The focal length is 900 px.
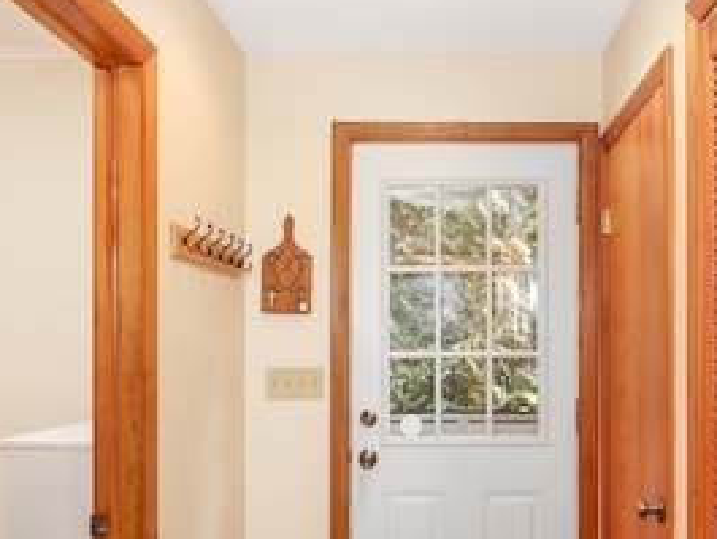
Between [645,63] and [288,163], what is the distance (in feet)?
4.25

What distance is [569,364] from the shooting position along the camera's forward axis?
10.3 ft

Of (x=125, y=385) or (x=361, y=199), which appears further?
(x=361, y=199)

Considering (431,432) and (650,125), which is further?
(431,432)

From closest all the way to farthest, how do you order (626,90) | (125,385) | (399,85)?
(125,385), (626,90), (399,85)

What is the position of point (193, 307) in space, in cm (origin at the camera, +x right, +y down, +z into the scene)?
(-46, 12, 262)

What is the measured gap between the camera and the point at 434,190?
3.29m

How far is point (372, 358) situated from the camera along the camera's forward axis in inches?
127

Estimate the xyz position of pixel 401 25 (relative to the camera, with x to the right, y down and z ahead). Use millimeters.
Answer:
(149, -769, 3031)

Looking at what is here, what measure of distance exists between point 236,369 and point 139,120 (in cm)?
112

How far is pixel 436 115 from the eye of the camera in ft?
10.8

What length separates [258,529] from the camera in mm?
3147

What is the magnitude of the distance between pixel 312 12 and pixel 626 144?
106 centimetres

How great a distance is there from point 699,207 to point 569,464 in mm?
1436

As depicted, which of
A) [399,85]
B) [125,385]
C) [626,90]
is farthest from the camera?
[399,85]

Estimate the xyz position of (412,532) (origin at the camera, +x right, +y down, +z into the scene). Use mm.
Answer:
(196, 945, 3143)

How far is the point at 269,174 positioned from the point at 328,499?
1.17 m

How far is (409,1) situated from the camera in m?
2.83

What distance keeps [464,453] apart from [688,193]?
1.46 meters

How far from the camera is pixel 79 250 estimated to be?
3.41 metres

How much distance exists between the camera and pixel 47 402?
11.0 ft

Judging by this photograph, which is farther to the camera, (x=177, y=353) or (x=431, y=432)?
(x=431, y=432)

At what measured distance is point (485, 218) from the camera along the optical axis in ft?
10.7
